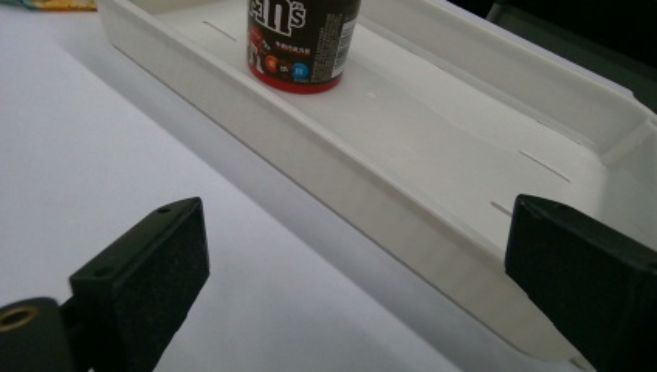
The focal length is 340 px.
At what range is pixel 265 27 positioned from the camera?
18.5 centimetres

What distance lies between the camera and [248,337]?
11.9 centimetres

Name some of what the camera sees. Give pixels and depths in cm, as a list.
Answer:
- white tray (349,186): 14.1 cm
- red can (301,37): 18.3 cm

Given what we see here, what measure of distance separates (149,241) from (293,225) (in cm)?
8.8

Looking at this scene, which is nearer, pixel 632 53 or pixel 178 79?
pixel 178 79

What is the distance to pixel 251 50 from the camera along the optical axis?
20.4cm

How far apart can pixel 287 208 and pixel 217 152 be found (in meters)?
0.048

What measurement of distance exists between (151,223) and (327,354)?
0.262 ft

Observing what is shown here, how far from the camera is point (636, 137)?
0.731 feet

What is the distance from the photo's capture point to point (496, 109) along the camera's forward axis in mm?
255

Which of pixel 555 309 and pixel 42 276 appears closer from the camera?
pixel 555 309

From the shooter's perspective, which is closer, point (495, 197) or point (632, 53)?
point (495, 197)

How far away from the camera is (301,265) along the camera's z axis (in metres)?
0.141

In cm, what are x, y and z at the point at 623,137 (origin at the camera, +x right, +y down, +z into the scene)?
(20.4, -3.4, 23.1)

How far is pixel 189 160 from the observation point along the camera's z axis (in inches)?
6.45

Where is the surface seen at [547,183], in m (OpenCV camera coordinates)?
(0.137, -0.001, 0.208)

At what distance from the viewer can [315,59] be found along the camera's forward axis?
0.195 metres

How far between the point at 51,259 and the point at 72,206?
0.077 ft
